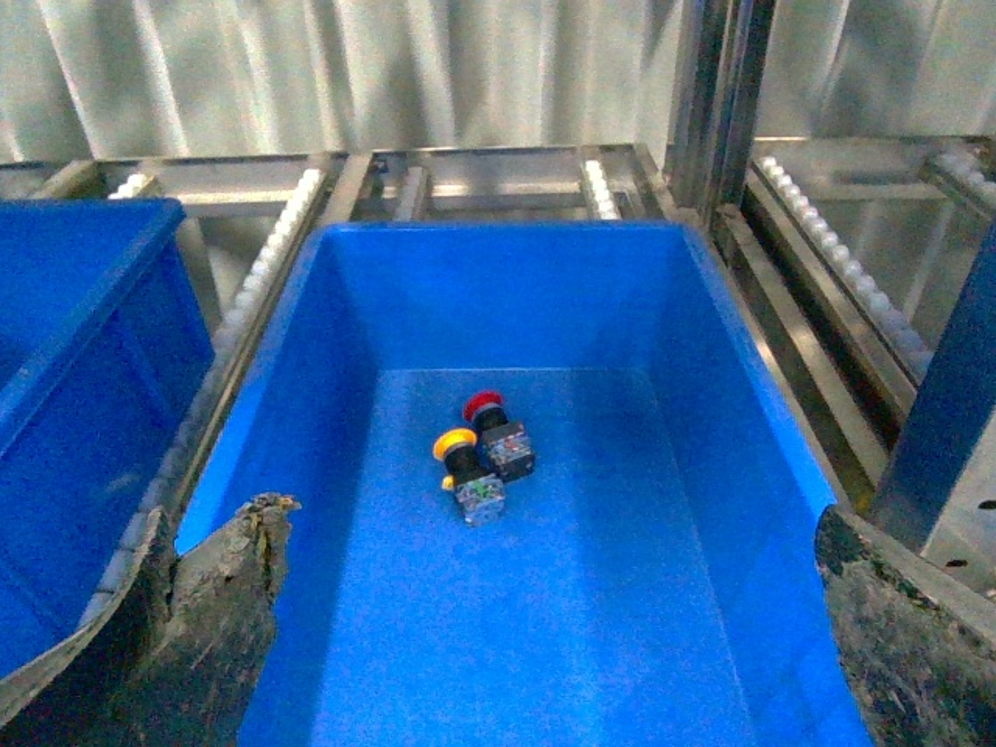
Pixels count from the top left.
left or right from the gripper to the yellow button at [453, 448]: left
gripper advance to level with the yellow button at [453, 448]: 365 mm
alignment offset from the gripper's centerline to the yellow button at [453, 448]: 49 mm to the left and 254 mm down
